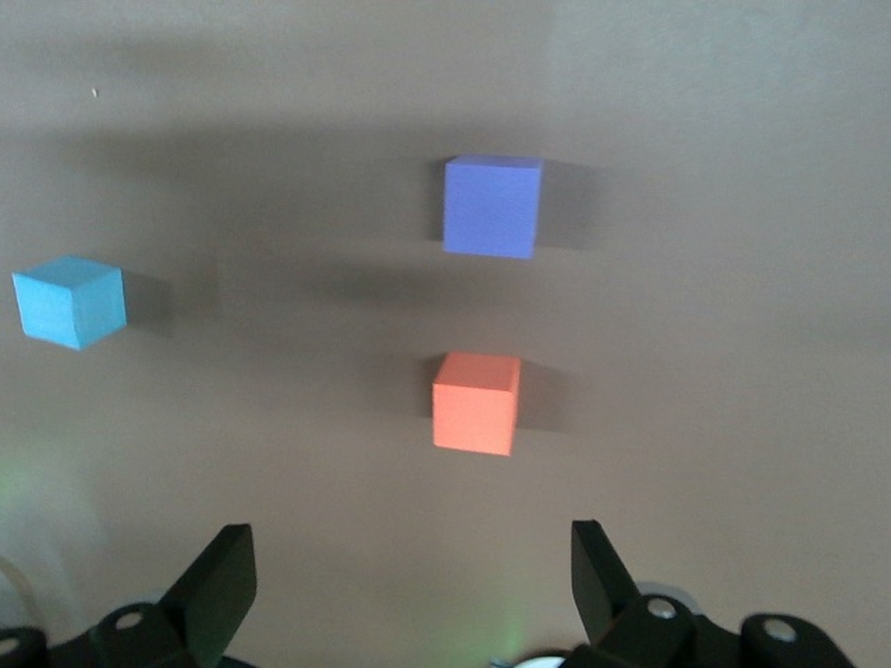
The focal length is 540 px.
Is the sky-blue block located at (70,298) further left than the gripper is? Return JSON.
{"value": true}
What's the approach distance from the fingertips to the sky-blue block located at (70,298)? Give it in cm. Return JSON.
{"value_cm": 30.9}
